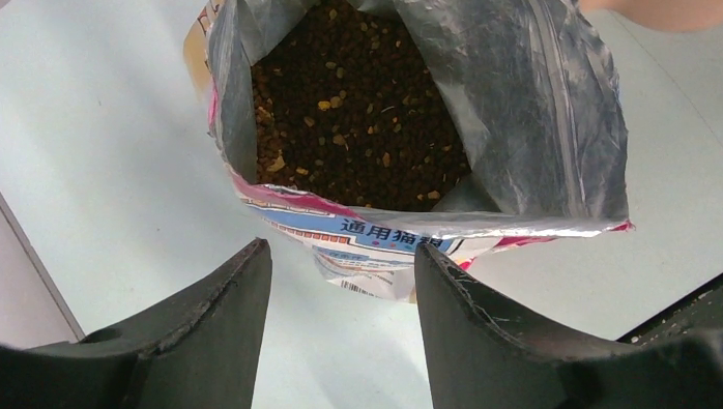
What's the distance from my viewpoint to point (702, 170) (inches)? Around 17.6 inches
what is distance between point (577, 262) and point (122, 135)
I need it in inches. Around 20.3 inches
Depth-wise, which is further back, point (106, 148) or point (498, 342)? Point (106, 148)
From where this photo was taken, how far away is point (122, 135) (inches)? Around 19.8 inches
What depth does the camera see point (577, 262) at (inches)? Around 18.0 inches
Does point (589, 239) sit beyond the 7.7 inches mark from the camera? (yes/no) Yes
